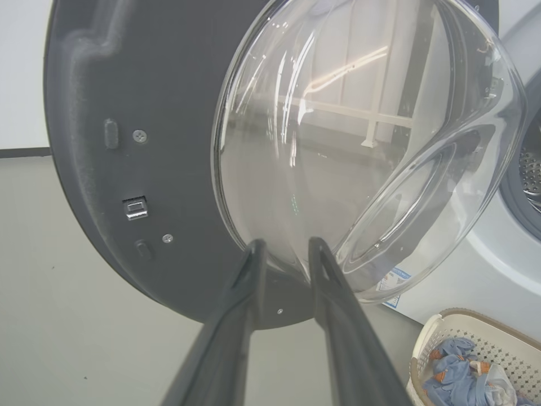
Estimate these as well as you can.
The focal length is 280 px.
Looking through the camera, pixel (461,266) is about 449mm away.
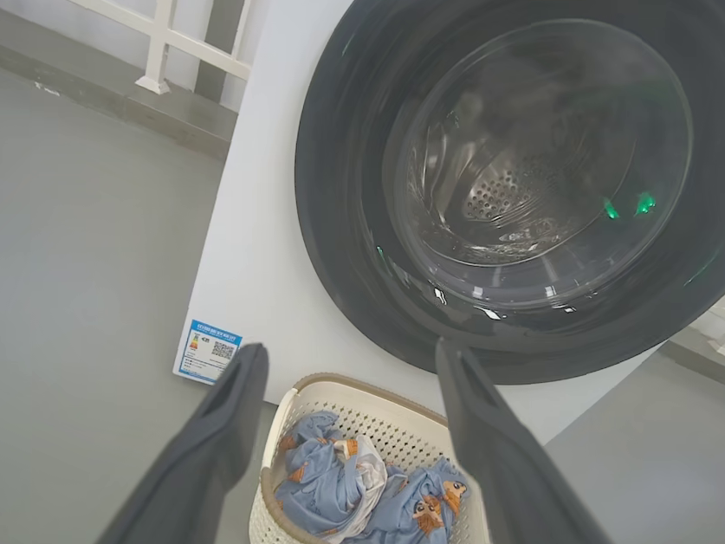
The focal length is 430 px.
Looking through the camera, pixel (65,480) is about 441mm away.
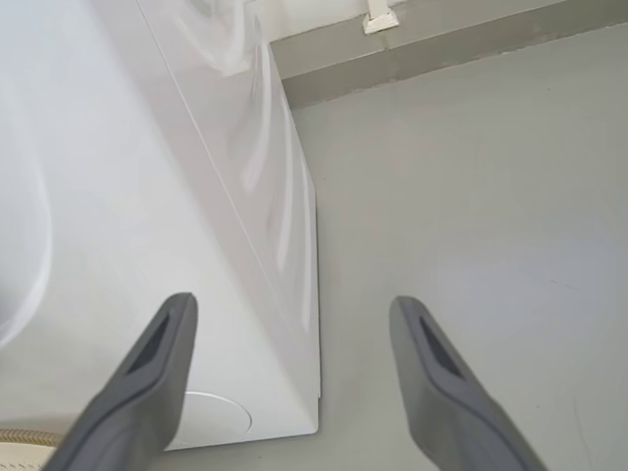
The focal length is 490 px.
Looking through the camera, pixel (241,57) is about 434mm away.
